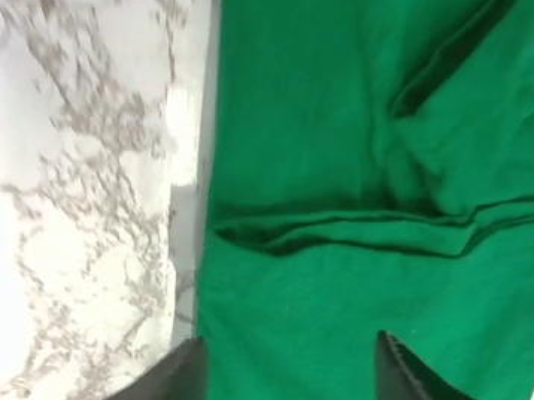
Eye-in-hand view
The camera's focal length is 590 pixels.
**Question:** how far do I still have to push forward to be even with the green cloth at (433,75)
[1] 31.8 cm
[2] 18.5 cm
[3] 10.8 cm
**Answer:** 3

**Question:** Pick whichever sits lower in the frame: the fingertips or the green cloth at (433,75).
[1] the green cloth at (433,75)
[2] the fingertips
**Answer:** 2

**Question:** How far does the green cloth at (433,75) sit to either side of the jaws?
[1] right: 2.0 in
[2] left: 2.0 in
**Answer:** 1

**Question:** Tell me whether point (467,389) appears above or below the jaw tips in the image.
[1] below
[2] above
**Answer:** 1

